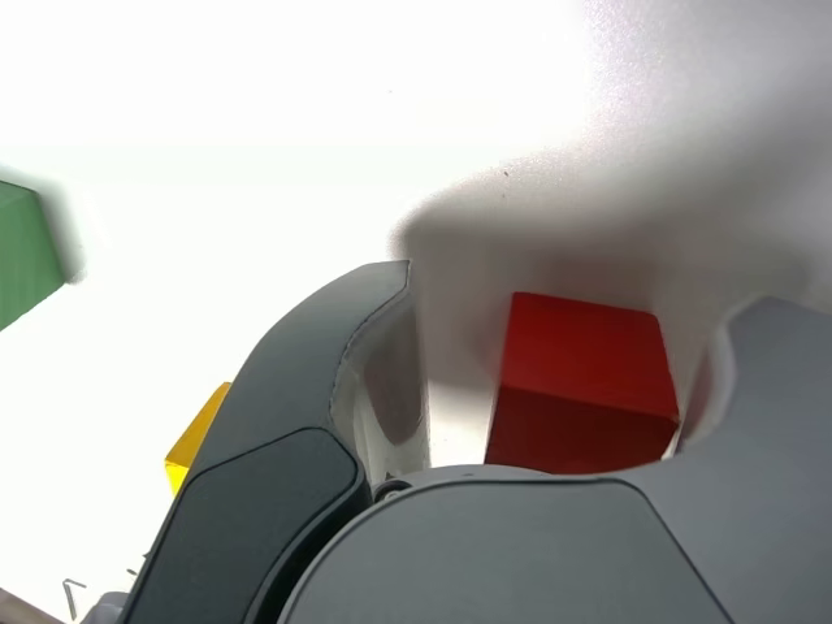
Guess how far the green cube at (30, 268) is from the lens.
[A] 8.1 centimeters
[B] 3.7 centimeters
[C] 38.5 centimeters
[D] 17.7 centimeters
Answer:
D
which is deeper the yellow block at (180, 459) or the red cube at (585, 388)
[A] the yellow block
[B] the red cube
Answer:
A
